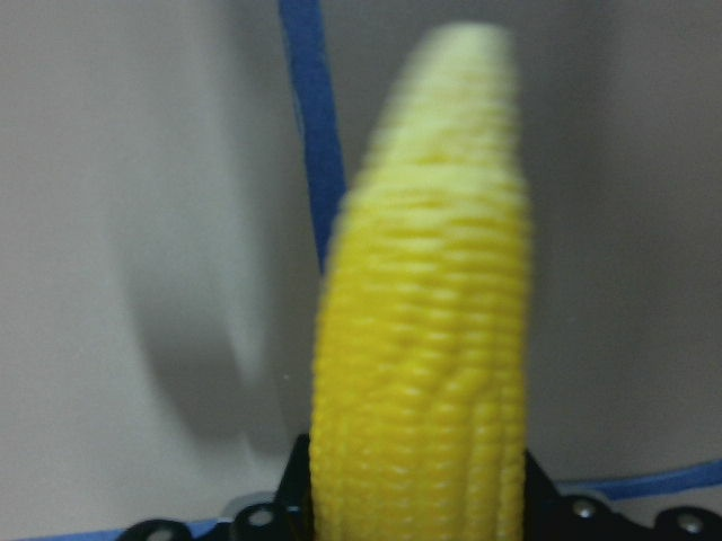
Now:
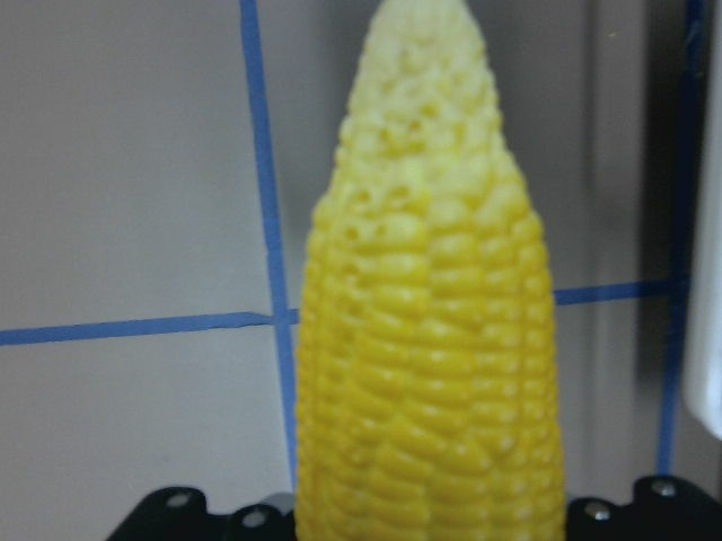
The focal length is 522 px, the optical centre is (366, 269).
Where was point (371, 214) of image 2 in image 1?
moved
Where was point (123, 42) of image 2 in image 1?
out of view
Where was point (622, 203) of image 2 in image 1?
out of view
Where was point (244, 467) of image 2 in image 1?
out of view
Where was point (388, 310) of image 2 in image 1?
moved
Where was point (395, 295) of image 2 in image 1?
moved
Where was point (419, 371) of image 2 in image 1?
moved
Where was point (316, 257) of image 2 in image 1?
moved
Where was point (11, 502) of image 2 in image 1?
out of view
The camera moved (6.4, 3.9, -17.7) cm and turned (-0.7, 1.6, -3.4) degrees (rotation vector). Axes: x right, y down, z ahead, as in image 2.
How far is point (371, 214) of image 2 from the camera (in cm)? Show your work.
Match in image 1: it moved, so can't triangulate
Estimated depth: about 9.2 cm
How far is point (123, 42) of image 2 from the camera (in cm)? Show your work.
Match in image 1: out of view, so can't triangulate
Estimated depth: about 29.9 cm
